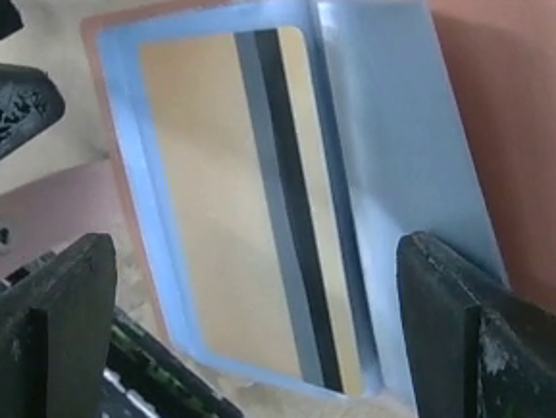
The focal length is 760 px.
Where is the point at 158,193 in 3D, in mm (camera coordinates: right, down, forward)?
(-31, -4, 197)

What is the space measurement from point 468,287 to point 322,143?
54 mm

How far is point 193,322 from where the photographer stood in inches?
8.18

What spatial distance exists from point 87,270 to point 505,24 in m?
0.08

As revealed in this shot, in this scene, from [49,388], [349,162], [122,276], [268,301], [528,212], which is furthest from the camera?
[122,276]

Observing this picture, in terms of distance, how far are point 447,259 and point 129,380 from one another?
167mm

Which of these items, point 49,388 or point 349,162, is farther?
point 349,162

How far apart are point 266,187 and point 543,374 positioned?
97mm

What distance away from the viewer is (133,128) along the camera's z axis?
7.65 inches

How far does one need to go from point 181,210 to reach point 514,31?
101mm

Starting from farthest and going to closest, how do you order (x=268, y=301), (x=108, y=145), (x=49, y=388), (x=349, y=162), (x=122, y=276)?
(x=122, y=276) → (x=108, y=145) → (x=268, y=301) → (x=349, y=162) → (x=49, y=388)

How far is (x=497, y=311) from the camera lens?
0.10 m

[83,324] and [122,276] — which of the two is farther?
[122,276]

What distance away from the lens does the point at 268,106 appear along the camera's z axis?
0.526 ft

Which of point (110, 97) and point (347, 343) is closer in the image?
point (347, 343)

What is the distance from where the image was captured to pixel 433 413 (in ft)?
0.40

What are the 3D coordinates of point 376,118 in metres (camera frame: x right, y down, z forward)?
(0.019, -0.017, 0.144)

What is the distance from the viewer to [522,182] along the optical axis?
0.415 feet

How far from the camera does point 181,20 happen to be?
0.17m

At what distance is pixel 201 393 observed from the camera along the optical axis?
0.25 metres

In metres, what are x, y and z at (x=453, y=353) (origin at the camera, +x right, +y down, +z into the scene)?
(0.025, 0.020, 0.109)

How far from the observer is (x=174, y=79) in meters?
0.18

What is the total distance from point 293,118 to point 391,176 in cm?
2.5
